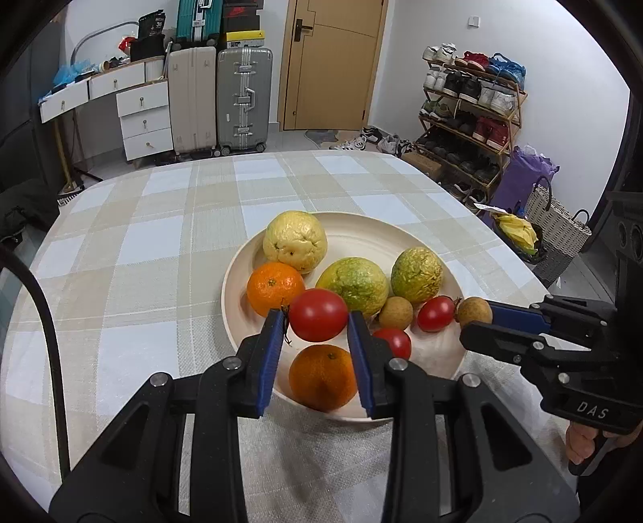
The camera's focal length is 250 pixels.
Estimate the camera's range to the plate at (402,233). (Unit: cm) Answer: 24.2
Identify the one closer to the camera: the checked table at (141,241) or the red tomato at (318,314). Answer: red tomato
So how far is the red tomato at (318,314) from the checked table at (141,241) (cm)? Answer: 22.8
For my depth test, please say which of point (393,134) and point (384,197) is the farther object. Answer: point (393,134)
